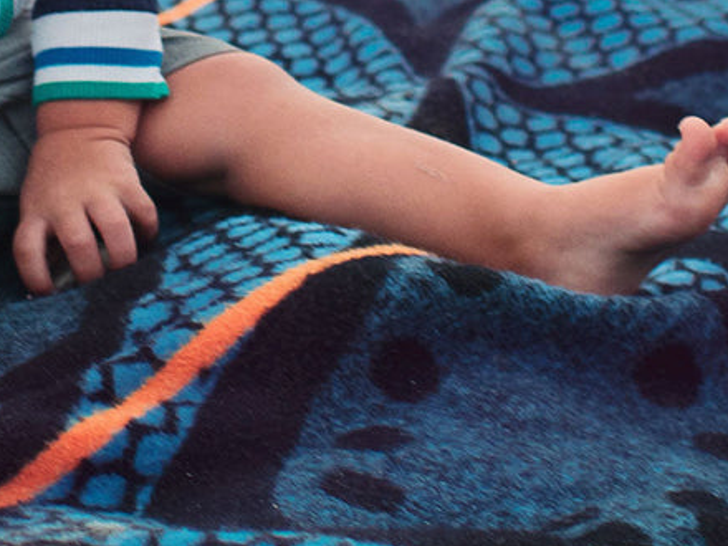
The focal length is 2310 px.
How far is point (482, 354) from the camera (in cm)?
101.2
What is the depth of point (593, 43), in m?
1.390
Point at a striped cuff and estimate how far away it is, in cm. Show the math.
Pixel: (98, 55)
Endpoints: (35, 55), (161, 55)
Apparent size = 161 - 35 = 126 px
True size ≈ 6.1 cm
Distance from the camera = focal length × true size / apparent size = 2310 × 6.1 / 126 = 111.8 cm
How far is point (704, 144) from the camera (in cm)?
101.6
